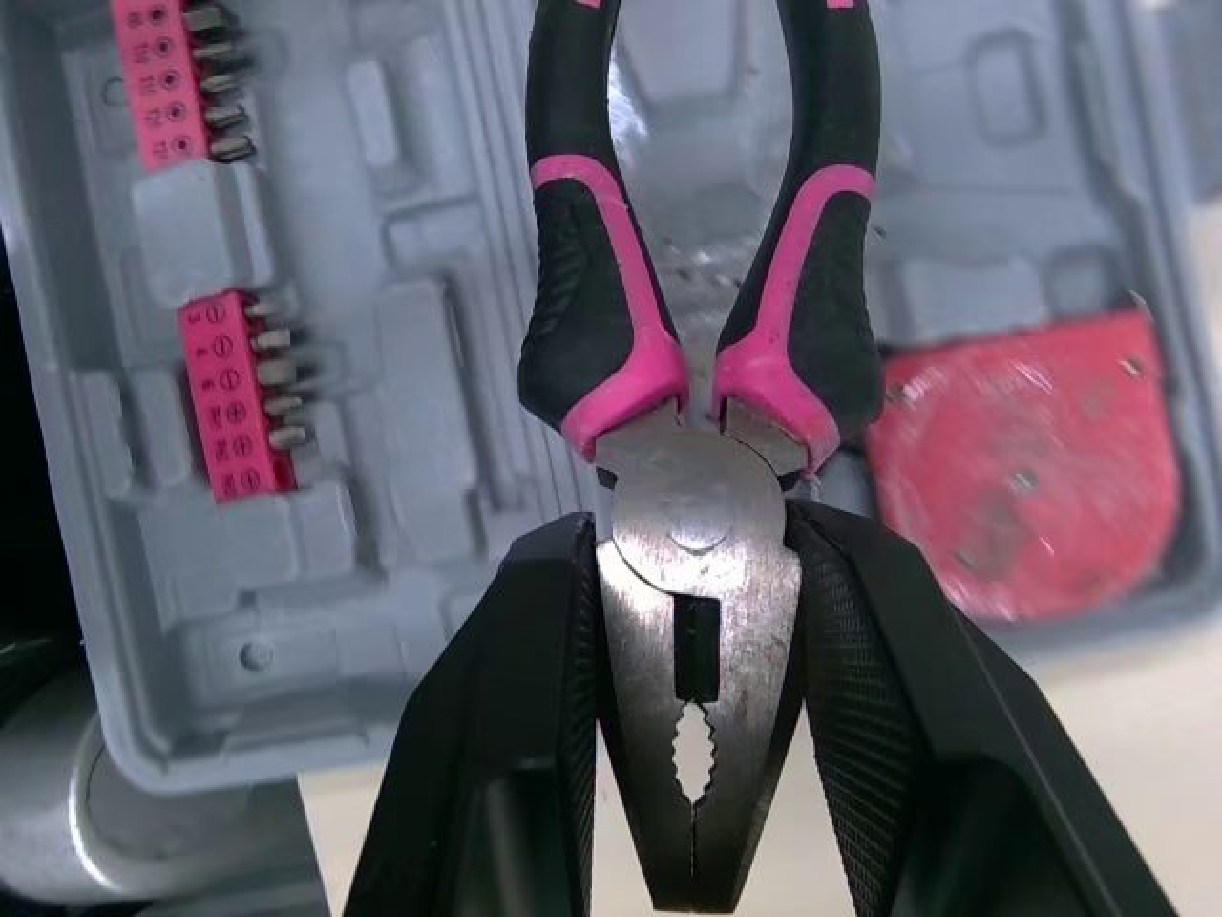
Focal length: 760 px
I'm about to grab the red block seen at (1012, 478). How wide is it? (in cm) 5.6 centimetres
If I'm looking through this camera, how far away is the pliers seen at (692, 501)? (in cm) 8.6 centimetres
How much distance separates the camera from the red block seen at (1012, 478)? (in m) 0.148 metres
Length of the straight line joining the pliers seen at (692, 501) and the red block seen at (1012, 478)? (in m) 0.093 metres
